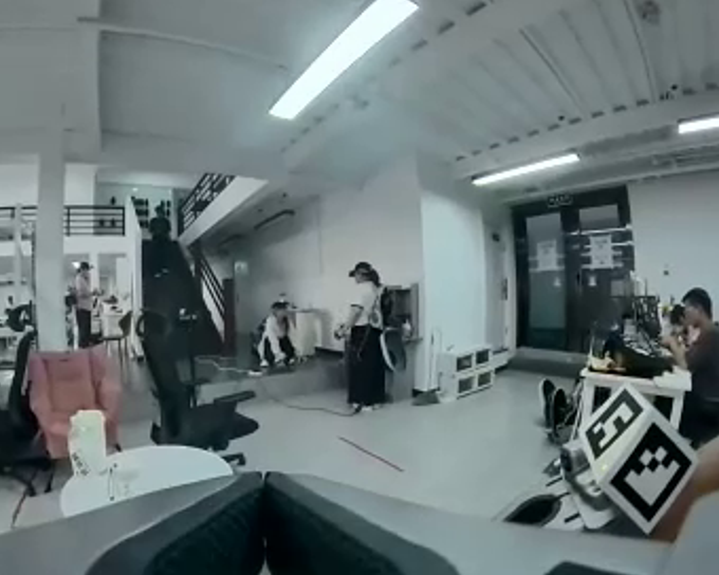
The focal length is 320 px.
Measured from the camera, the closer of pixel (1, 201) and pixel (83, 70) is pixel (83, 70).
Measured from the camera, the closer of pixel (307, 102) and pixel (445, 199) is pixel (307, 102).
Pixel (3, 263) is at a depth of four hundred one centimetres.
From pixel (445, 199) to pixel (316, 256) it is one hundred ninety-seven centimetres.
The z-distance from the camera to pixel (316, 256) is four hundred eighty-one centimetres.
Between pixel (3, 263) and pixel (83, 70), the distance is six hundred thirty-two centimetres.
As the crow flies, pixel (307, 102) to pixel (299, 248) is three hundred twenty-one centimetres.
From the viewpoint of this photo, pixel (299, 248) is five hundred five centimetres away.
